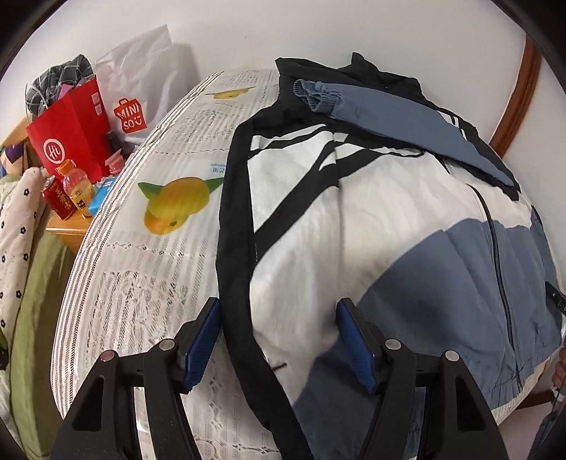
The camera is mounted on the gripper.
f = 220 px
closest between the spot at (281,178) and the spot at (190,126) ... spot at (281,178)
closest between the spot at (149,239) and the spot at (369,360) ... spot at (369,360)
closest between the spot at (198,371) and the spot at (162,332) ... spot at (198,371)
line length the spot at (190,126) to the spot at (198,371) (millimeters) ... 274
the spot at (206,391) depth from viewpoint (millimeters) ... 95
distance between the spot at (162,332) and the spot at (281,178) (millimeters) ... 136
